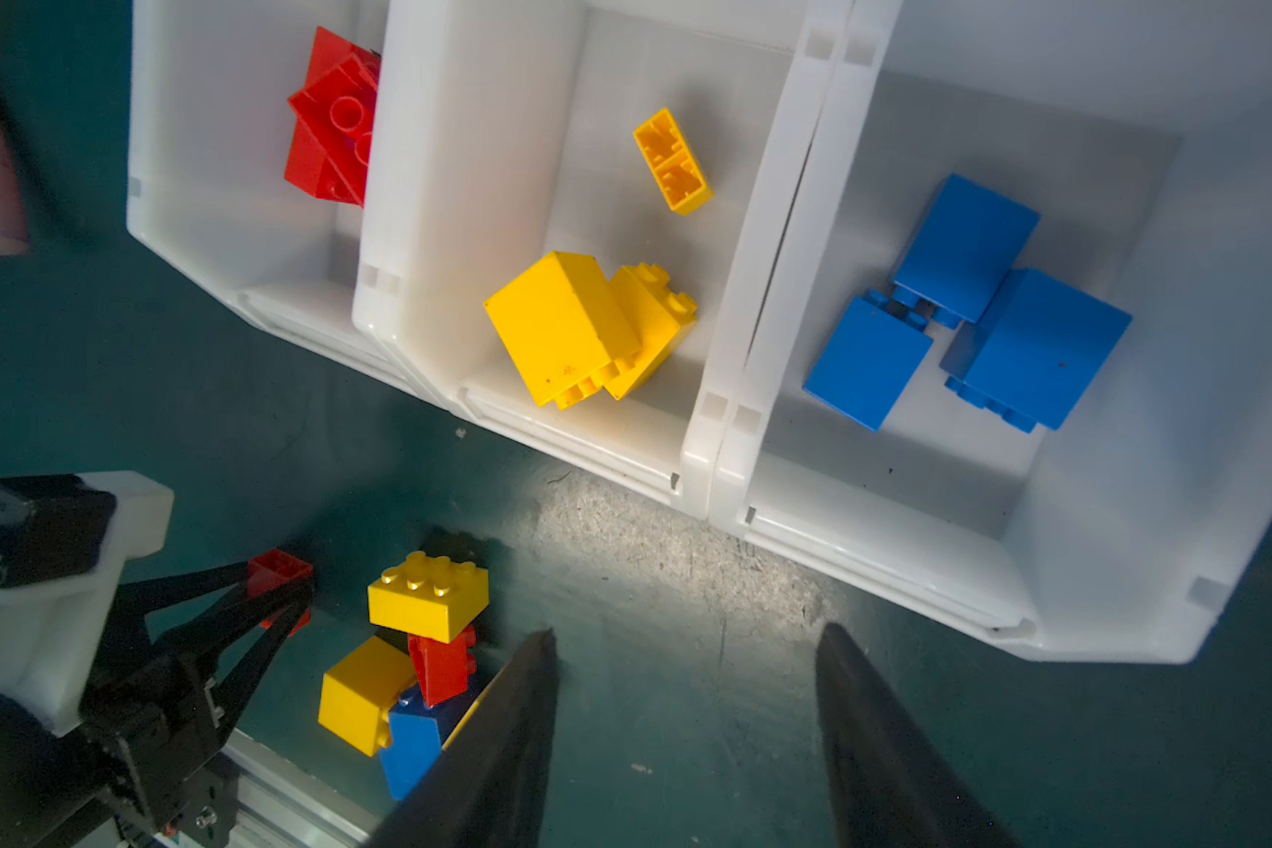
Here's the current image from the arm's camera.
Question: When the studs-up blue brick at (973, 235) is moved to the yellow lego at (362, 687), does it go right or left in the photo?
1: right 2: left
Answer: 2

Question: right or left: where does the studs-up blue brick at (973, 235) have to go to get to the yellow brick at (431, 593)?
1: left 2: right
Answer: 1

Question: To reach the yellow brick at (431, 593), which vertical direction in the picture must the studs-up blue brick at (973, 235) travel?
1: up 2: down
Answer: 2

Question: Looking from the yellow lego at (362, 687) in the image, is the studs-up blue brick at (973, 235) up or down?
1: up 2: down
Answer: 1

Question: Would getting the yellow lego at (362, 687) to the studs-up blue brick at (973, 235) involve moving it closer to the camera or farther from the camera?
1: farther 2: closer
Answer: 2

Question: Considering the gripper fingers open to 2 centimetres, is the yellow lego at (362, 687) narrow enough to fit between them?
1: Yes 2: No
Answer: 2

